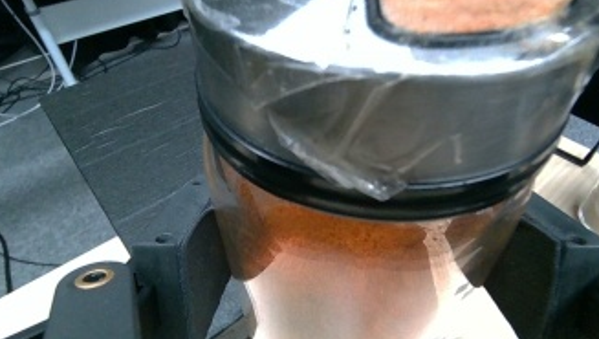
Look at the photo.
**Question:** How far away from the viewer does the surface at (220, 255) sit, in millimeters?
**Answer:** Maybe 86 mm.

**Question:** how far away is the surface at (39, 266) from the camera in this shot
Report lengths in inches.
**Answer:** Depth: 47.0 in.

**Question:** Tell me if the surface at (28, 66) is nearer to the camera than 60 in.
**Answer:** nope

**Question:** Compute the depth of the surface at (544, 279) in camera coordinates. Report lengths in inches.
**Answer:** The surface at (544, 279) sits about 2.8 in away.

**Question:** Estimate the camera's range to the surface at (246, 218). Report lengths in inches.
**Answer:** Looks like 2.7 in.

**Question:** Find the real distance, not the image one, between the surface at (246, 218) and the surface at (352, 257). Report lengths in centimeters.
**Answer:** About 1.9 cm, straight-line.

